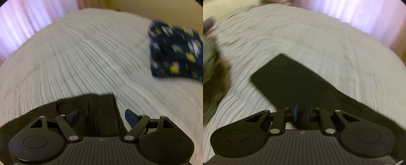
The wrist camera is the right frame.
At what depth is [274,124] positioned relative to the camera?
0.221 ft

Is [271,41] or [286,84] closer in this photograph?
[286,84]

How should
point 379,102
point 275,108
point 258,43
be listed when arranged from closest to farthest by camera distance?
1. point 275,108
2. point 379,102
3. point 258,43

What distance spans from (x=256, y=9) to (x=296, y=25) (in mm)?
481

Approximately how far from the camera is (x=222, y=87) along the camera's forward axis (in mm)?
162

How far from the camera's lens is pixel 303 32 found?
1.259ft

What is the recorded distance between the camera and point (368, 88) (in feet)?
0.84

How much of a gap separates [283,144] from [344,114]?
64 millimetres

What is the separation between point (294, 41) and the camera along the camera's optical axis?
1.068 feet

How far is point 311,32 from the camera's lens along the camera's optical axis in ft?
1.31

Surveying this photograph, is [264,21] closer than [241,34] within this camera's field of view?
No

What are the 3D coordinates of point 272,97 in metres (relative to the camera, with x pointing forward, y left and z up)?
(0.189, 0.064, -0.035)

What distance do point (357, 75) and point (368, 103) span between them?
0.334ft

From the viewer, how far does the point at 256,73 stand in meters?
0.22

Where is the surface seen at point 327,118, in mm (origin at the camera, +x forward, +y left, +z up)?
(78, -22, -33)

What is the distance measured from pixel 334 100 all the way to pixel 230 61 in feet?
1.03

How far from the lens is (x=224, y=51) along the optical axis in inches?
9.06

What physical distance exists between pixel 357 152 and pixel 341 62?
0.31 metres

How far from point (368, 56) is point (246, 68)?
521mm

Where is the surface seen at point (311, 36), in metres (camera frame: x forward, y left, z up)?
(0.373, -0.037, 0.190)

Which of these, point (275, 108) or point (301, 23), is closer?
point (275, 108)

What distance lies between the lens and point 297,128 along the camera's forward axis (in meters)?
0.16

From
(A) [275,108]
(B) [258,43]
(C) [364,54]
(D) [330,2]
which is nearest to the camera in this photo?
(A) [275,108]
